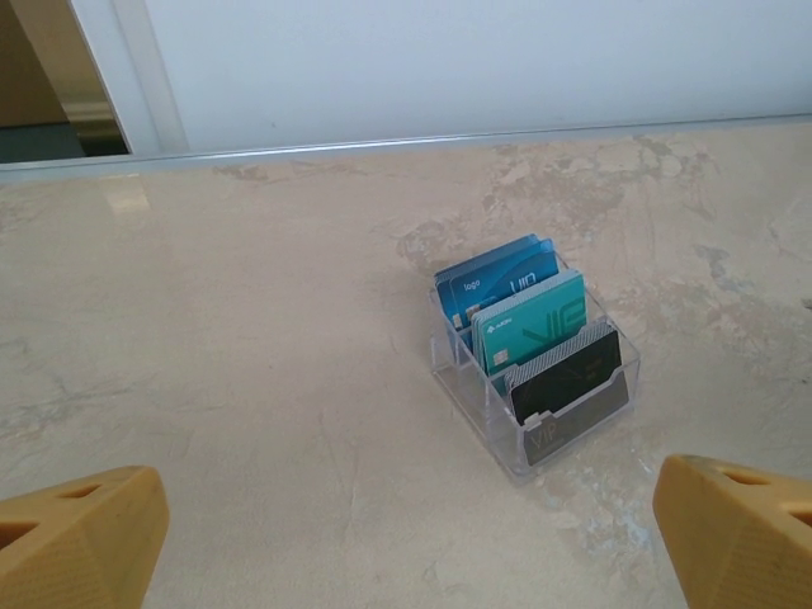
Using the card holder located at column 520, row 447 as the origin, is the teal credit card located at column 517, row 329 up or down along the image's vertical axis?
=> Up
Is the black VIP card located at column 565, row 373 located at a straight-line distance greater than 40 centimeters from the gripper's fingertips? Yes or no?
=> No
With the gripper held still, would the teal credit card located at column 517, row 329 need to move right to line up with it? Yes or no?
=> No
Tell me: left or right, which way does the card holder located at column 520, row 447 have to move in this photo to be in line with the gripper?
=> Left
